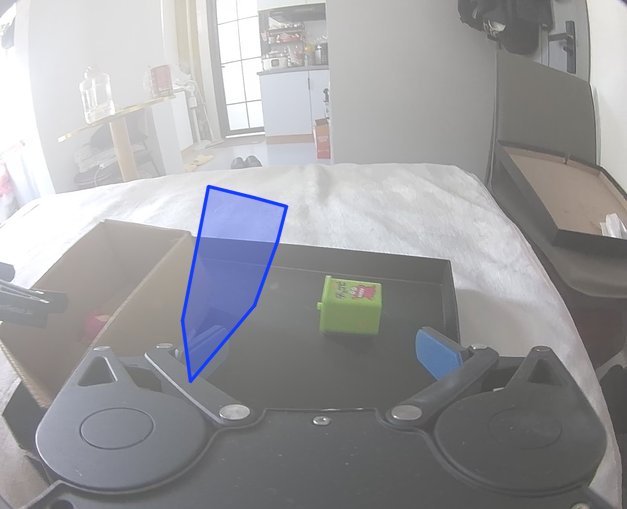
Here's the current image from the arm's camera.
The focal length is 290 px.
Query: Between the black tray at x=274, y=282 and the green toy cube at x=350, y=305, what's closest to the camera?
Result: green toy cube
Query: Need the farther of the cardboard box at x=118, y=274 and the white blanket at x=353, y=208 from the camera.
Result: white blanket
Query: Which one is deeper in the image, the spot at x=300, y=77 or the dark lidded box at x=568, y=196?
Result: spot at x=300, y=77
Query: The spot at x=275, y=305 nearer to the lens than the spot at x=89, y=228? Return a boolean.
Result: true
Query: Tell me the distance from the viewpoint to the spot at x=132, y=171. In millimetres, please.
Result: 966
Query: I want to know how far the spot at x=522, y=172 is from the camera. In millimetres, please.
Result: 448
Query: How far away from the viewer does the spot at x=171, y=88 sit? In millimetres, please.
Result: 873
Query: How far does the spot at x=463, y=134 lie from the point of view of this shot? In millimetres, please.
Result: 1292
